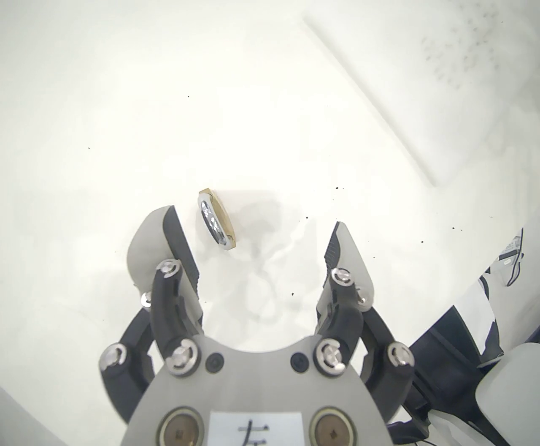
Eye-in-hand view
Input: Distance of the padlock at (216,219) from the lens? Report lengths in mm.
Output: 119 millimeters.
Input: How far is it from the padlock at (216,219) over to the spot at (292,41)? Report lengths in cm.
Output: 16.6 centimeters.
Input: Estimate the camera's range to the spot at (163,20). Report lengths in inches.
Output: 5.9 inches.
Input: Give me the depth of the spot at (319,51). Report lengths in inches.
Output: 6.5 inches.
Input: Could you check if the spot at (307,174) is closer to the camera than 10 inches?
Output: Yes.
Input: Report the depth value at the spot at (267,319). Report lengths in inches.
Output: 7.5 inches.
